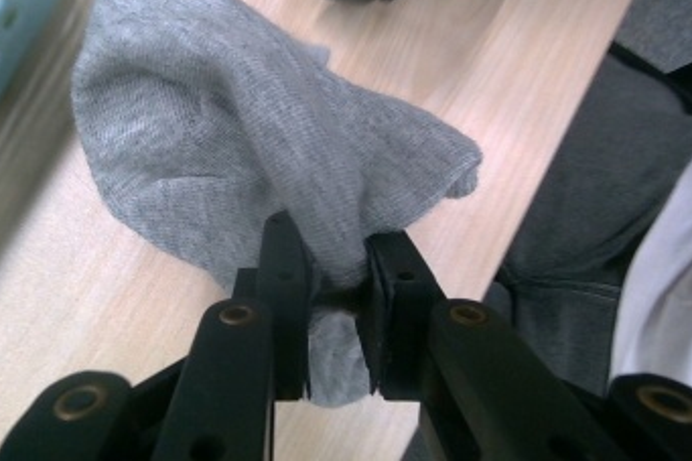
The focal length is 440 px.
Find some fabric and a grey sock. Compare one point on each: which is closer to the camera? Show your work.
Fabric: pixel (664, 346), depth ≈ 27.2 cm
Grey sock: pixel (230, 135), depth ≈ 11.4 cm
Comparison: 11.4 < 27.2
Closer: grey sock
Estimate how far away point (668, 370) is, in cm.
26.5
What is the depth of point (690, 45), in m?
0.97
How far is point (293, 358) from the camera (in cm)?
7.7
